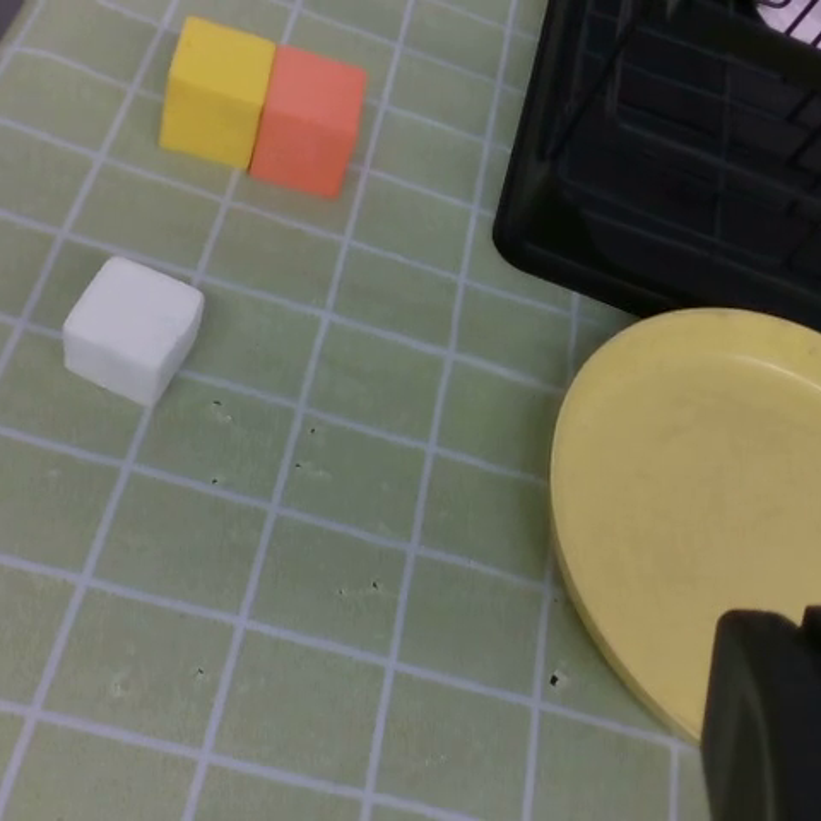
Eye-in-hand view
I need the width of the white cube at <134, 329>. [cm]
I'd estimate 3.9 centimetres.
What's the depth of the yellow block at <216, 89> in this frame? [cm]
I'd say 38.7 centimetres.
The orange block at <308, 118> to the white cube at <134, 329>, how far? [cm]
Roughly 11.5 centimetres in a straight line.
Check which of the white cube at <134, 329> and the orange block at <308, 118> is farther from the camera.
The orange block is the more distant one.
